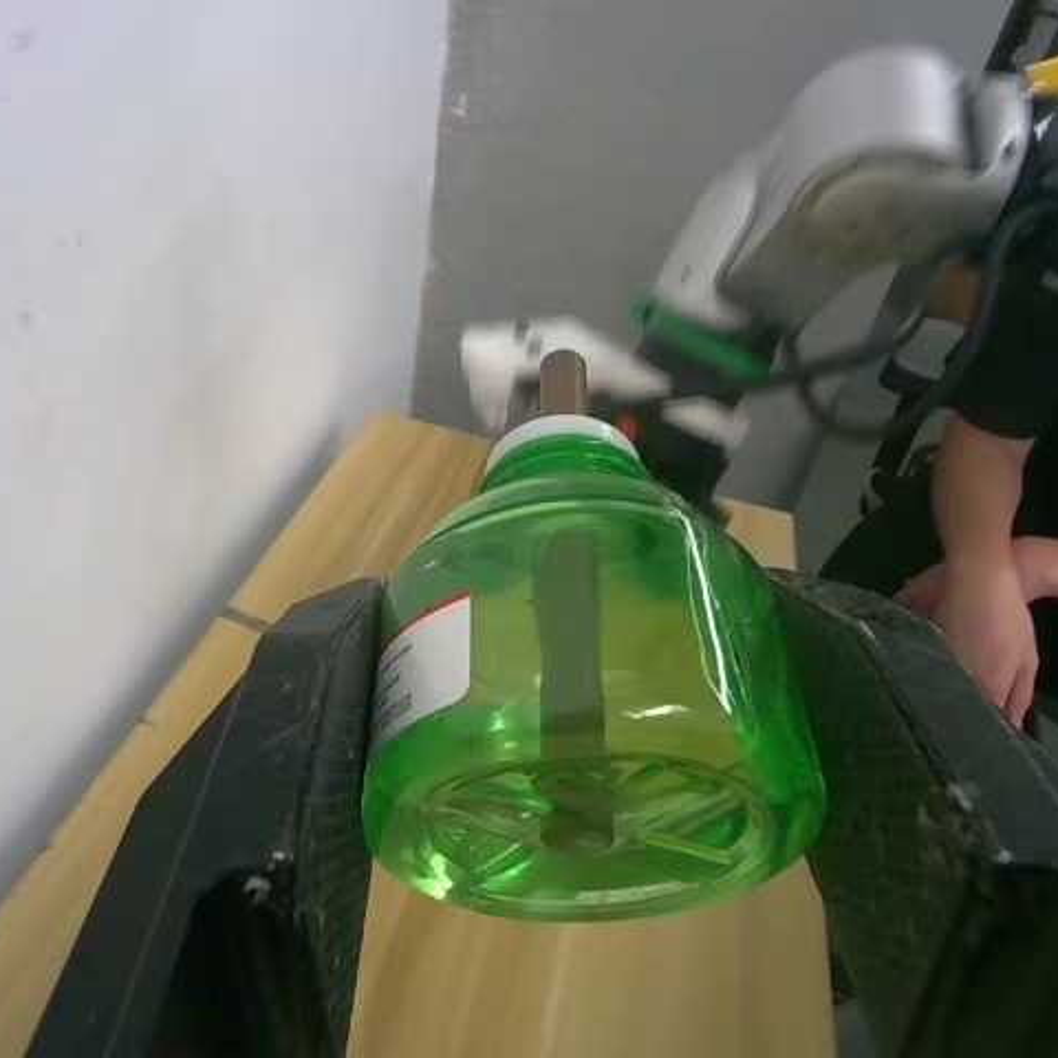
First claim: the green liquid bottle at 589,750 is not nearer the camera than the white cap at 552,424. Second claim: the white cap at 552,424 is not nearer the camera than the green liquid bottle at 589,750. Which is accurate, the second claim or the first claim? the second claim
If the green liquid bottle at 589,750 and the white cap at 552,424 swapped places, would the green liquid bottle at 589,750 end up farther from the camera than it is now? yes
